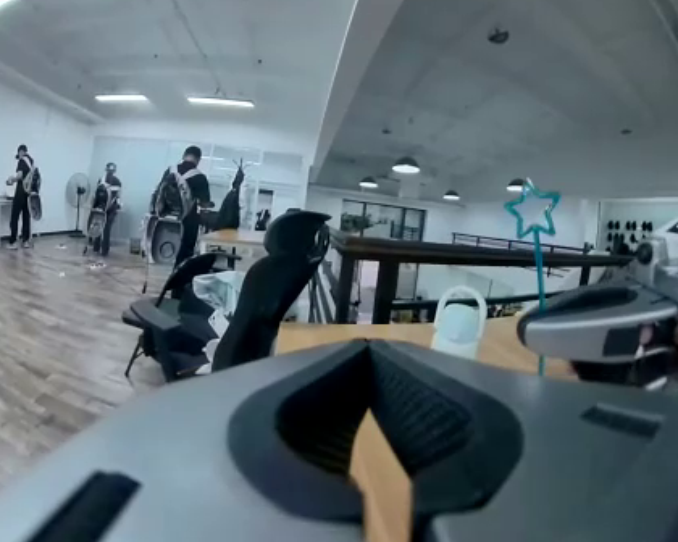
In the comparison between point 270,39 and point 168,81, the closer to the camera is point 270,39.
Point 291,79 lies at roughly 3.71 metres from the camera.
The z-distance from the camera to point 567,102 is 2.43 metres.
Measured from the camera, point 283,166 is 4.91 metres away.
Point 255,107 appears at a camera distance of 4.32 metres.
